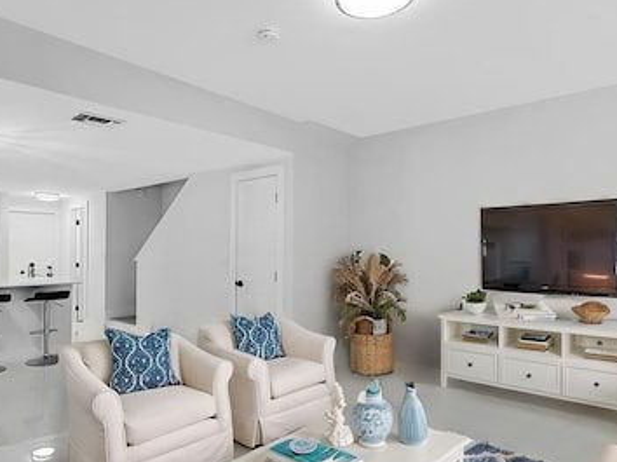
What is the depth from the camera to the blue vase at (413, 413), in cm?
210.2
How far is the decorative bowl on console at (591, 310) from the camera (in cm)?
359.9
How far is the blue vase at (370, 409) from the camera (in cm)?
208.2
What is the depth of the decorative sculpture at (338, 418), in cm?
210.3
